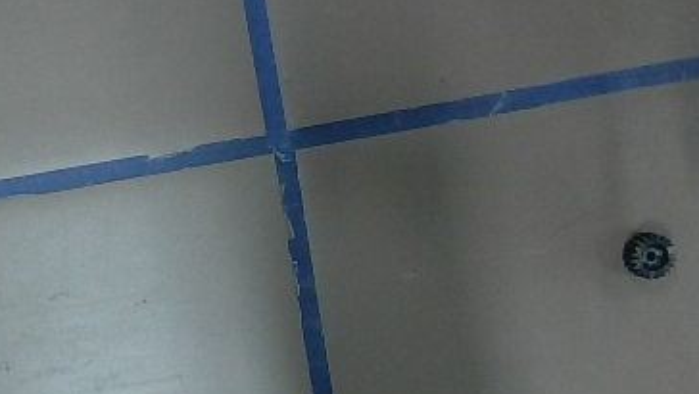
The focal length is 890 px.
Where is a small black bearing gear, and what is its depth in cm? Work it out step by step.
Pixel: (648, 252)
Edge pixels: (623, 255), (673, 255)
Span in the image = 673 - 623 = 50 px
True span ~ 2.3 cm
Depth = focal length * true span / span in the image = 890 * 2.3 / 50 = 40.9 cm
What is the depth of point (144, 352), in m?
0.440
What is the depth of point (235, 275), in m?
0.433
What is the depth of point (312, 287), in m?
0.434
